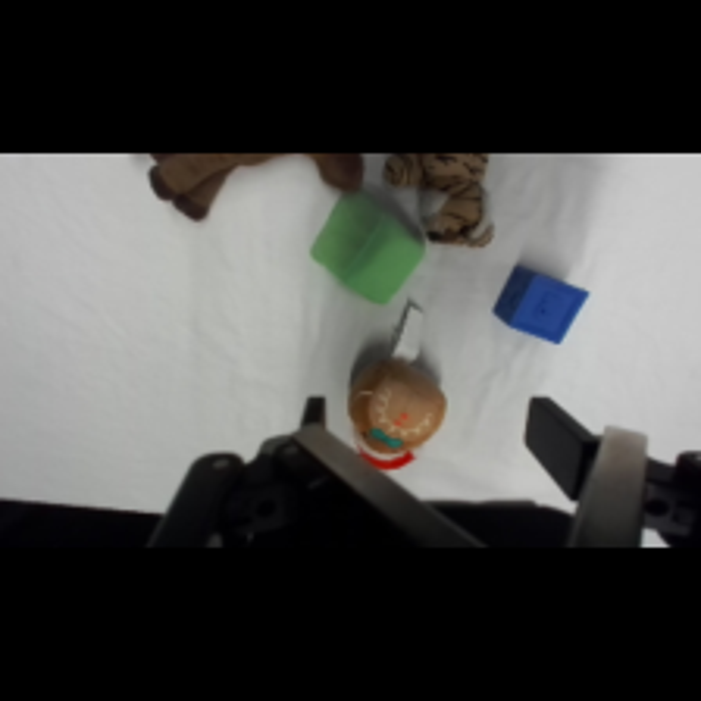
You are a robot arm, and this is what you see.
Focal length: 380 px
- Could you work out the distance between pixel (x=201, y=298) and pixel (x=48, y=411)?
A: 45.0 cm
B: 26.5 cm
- B: 26.5 cm
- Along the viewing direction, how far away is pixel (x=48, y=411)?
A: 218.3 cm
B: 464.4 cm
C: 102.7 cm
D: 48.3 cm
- D: 48.3 cm
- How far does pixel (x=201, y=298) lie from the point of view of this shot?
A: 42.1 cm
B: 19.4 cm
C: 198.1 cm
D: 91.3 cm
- A: 42.1 cm
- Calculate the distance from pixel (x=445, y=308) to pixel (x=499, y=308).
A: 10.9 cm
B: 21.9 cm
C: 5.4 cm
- C: 5.4 cm
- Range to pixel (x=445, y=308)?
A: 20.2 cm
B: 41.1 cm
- B: 41.1 cm
